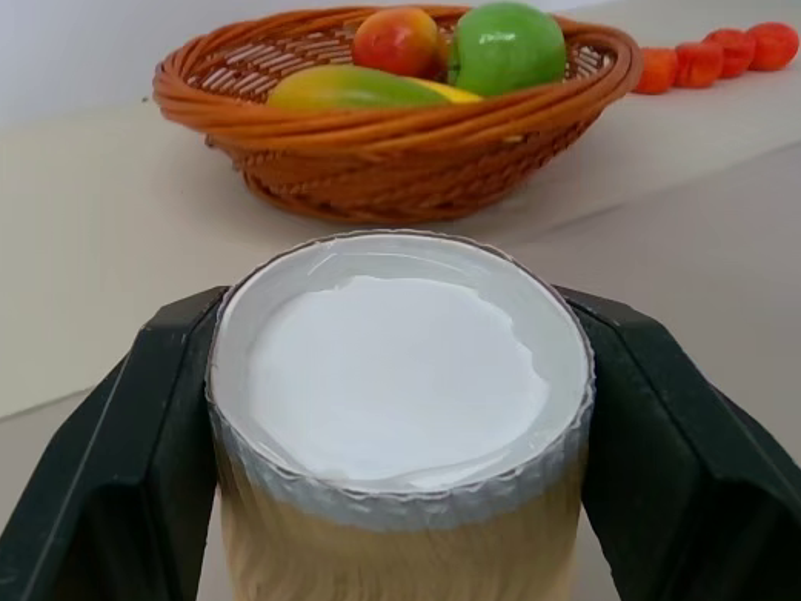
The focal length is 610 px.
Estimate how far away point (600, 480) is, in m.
0.076
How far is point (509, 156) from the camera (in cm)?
28.6
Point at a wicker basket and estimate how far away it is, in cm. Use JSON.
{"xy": [392, 128], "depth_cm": 25.3}
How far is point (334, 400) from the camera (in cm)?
7.7
